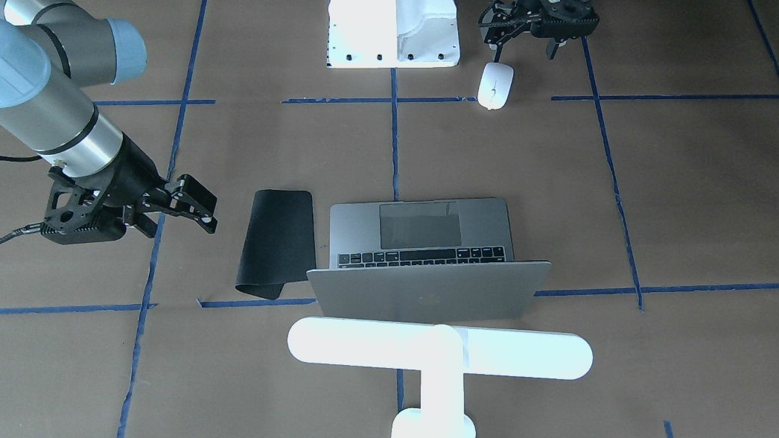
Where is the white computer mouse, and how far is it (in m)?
(497, 79), 1.001 m
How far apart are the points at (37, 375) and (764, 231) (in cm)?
121.1
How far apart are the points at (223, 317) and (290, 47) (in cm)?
56.2
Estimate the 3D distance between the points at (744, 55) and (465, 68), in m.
0.594
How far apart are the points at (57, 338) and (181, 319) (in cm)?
18.1
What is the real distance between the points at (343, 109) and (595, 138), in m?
0.483
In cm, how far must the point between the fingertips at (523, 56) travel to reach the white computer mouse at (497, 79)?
17.7
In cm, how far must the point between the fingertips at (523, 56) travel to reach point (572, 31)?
17.5
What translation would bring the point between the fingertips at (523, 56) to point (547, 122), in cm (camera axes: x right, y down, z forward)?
7.6, 7.0, 16.4
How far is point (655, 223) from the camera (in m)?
0.917
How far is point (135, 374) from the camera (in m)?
0.774
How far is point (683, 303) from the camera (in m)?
0.852
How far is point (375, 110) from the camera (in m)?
0.982
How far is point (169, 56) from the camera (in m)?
1.015
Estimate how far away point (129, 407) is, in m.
0.752
